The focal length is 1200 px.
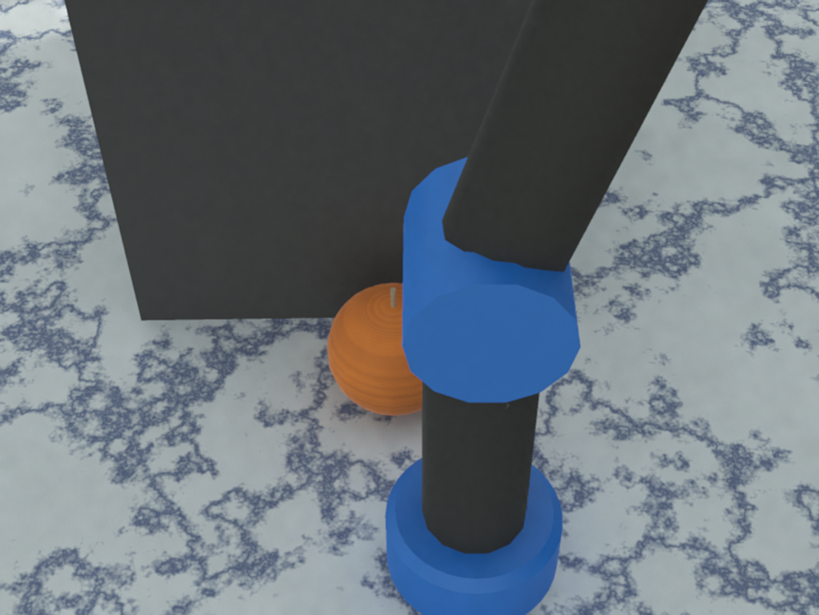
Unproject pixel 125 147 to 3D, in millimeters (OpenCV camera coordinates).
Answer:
(-123, -69, 521)

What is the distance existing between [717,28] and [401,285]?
357 millimetres

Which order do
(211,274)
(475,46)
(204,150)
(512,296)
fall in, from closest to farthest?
(512,296) < (475,46) < (204,150) < (211,274)

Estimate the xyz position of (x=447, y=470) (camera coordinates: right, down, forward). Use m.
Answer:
(0.014, 0.058, 0.430)

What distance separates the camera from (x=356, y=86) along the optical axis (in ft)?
1.638

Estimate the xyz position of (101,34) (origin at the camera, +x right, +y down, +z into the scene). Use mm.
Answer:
(-123, -109, 479)

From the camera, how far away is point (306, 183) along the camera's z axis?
53.6 centimetres

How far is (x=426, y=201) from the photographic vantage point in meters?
0.384

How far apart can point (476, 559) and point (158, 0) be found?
9.84 inches

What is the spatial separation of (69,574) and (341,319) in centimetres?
15.7

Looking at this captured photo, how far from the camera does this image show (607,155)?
0.325m

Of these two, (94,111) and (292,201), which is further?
(292,201)

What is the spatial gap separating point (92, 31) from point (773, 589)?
356mm

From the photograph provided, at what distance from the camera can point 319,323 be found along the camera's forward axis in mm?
596

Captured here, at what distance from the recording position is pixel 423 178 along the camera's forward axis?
1.755 feet

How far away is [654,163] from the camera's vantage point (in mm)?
682

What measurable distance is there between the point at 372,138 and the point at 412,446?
0.139 metres

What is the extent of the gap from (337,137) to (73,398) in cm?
17.8

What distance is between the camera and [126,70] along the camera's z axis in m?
0.492

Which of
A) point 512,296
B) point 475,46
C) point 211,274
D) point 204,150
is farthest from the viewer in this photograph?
point 211,274

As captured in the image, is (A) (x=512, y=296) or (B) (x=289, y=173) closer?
(A) (x=512, y=296)

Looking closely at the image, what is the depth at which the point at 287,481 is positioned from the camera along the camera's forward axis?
1.736 feet

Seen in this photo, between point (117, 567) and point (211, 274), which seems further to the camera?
point (211, 274)
